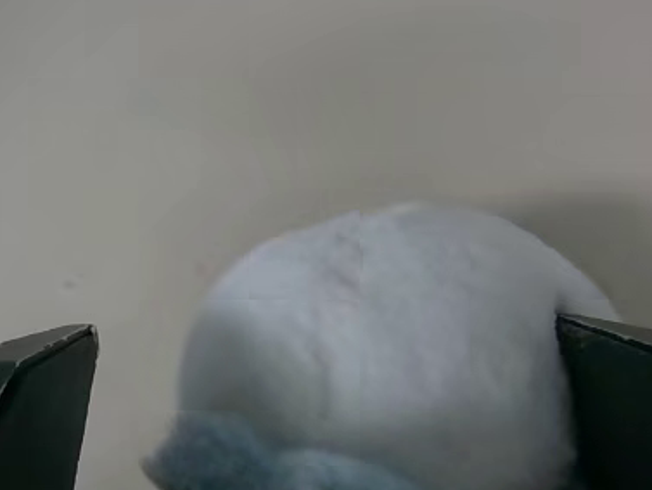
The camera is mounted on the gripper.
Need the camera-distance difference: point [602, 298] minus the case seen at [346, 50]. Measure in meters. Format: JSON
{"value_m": null}

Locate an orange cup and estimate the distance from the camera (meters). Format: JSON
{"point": null, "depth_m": null}

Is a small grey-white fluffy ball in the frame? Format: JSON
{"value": true}

